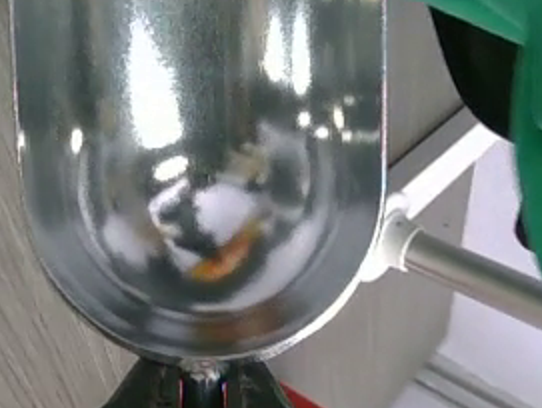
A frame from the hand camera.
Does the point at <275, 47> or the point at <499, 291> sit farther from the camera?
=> point at <499, 291>
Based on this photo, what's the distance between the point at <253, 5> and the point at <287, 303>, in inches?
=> 1.8
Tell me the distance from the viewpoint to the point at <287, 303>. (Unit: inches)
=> 4.8
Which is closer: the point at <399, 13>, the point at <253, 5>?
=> point at <253, 5>
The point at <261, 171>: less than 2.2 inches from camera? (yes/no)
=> No.
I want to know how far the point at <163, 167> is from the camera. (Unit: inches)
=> 4.7
